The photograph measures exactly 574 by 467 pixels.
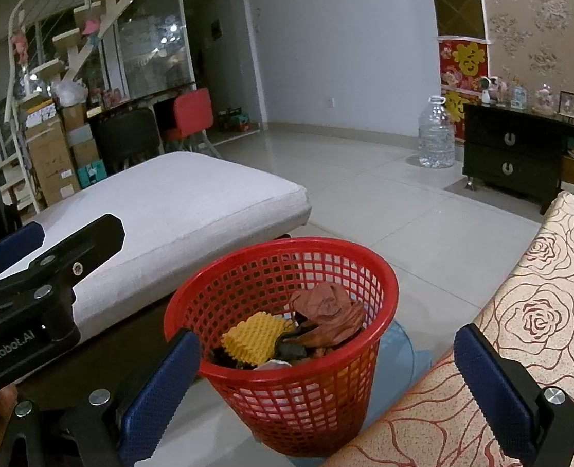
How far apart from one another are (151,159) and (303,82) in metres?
2.265

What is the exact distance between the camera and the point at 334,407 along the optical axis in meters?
0.229

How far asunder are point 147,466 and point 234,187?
66.1 centimetres

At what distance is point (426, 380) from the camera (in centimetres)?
22.7

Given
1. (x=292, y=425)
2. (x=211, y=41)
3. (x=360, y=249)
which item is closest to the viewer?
(x=292, y=425)

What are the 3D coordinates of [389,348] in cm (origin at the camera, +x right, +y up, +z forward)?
(13.9, -15.9, 40.1)

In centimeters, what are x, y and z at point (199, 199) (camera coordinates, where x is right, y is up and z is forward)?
(-17.7, 6.9, 62.1)

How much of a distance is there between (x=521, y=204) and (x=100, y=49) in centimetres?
373.3

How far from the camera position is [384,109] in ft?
7.232

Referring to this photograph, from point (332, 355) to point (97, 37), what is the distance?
2.874m

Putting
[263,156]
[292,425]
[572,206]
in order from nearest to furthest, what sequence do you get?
[292,425] → [572,206] → [263,156]

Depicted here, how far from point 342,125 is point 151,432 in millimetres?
2843

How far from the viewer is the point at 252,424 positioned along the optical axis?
25.4 cm

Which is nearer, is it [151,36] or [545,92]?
[545,92]

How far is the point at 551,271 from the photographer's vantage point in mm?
291

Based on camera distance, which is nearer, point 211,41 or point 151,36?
point 151,36

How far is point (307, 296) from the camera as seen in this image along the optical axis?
261 millimetres

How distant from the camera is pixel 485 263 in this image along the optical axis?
0.907m

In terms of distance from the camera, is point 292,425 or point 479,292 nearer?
point 292,425

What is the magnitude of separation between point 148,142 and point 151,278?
6.564 ft

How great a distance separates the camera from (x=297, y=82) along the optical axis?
295.9 cm

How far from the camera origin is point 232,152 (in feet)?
9.774

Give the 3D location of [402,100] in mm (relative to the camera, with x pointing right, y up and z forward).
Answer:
(802, 960, 2019)
